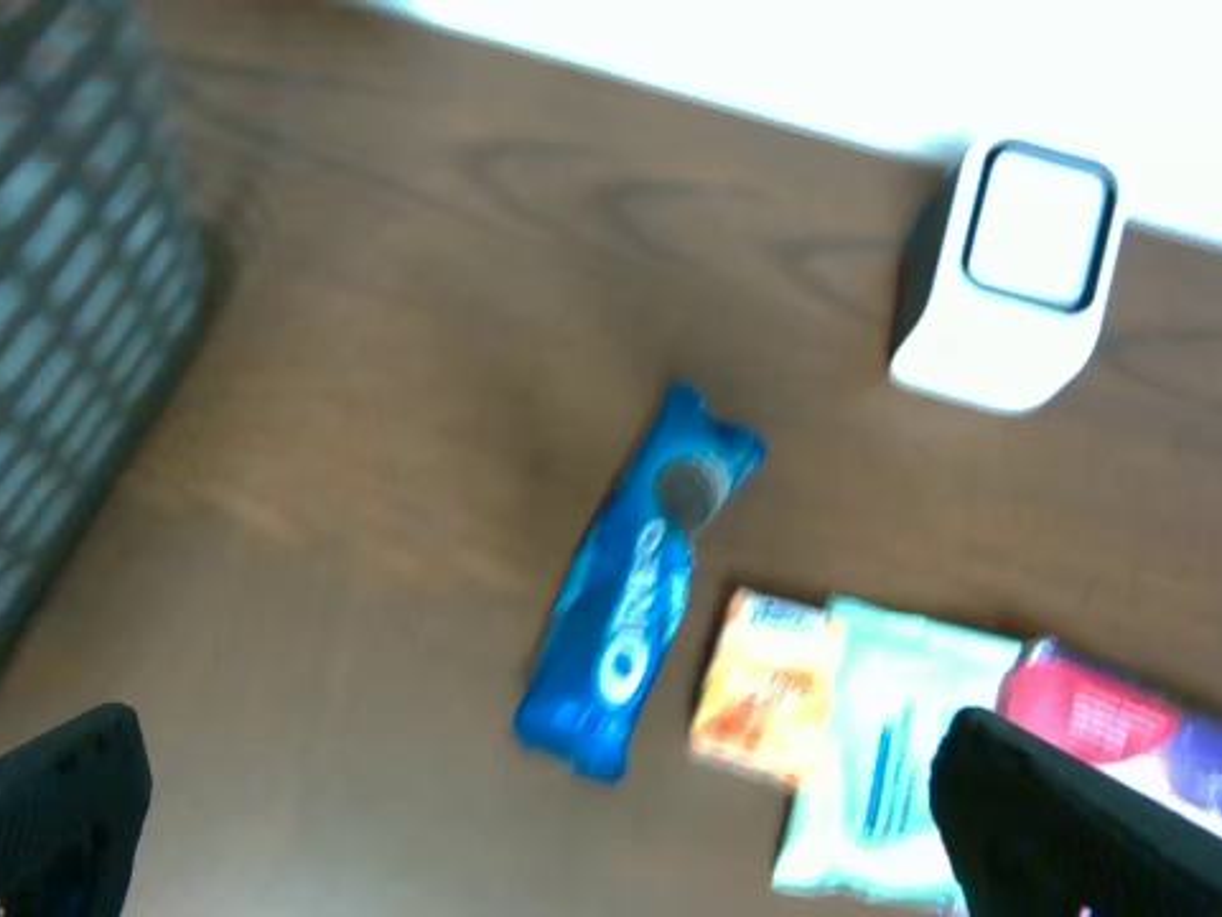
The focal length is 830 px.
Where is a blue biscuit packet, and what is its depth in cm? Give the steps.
Location: (622, 599)
Edges: (559, 756), (709, 416)
Apparent span = sqrt((709 - 559)**2 + (756 - 416)**2) = 372 px
True span ~ 17.9 cm
Depth = focal length * true span / apparent span = 830 * 17.9 / 372 = 39.9 cm
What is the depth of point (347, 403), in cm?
43.1
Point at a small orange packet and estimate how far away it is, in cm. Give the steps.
Location: (759, 729)
Edges: (747, 772), (803, 605)
Apparent span = sqrt((803 - 747)**2 + (772 - 605)**2) = 176 px
True span ~ 7.8 cm
Depth = focal length * true span / apparent span = 830 * 7.8 / 176 = 36.8 cm
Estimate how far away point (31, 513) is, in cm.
33.2
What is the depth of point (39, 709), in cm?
36.4
